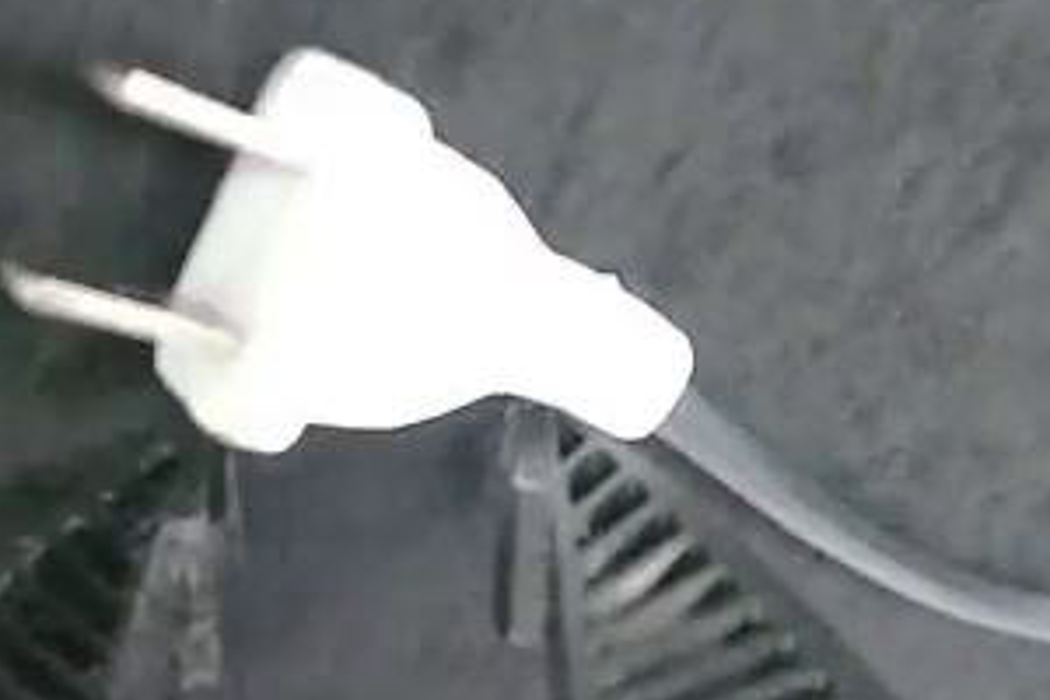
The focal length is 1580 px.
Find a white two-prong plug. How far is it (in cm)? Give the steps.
Position in the image: (365, 285)
Edges: (244, 445), (448, 148)
Apparent span = √((448 - 244)² + (445 - 148)²) = 360 px
Physical span ≈ 2.4 cm
Distance from the camera = focal length × physical span / apparent span = 1580 × 2.4 / 360 = 10.5 cm
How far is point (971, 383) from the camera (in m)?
0.145
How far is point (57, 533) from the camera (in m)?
0.108
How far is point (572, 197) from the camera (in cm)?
11.8
